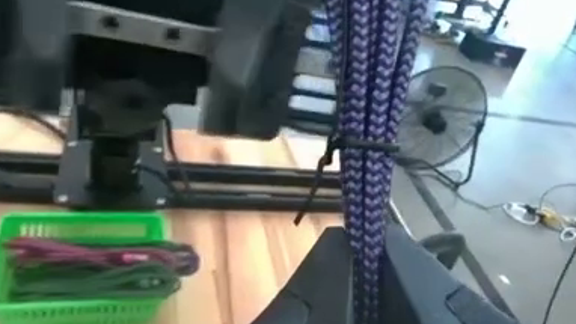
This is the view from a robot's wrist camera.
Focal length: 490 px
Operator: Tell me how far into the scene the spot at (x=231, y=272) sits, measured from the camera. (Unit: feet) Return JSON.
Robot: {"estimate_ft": 1.8}
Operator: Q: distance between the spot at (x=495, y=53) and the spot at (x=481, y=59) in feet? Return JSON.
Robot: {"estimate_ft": 0.5}
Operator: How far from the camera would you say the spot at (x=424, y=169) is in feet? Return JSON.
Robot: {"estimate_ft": 8.2}
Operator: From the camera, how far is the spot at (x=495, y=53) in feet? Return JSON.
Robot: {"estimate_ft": 14.4}
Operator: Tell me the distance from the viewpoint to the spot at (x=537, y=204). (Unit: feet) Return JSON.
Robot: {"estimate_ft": 8.4}
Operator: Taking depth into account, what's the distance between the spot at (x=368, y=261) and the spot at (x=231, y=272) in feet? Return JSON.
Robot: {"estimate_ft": 1.6}
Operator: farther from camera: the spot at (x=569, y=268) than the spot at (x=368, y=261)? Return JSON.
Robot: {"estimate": true}
